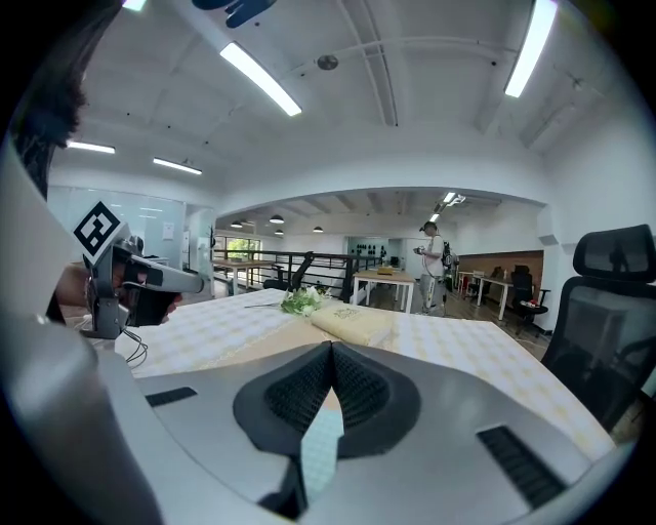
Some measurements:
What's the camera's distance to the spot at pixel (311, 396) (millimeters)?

around 78 mm

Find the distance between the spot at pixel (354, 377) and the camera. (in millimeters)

around 79 mm

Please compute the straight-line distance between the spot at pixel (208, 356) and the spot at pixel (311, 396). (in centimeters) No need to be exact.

around 35 cm

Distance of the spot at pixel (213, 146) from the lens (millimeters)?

around 2775 mm

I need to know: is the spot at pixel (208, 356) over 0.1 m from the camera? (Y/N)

Y

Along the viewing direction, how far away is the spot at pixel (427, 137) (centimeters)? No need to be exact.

around 205 cm

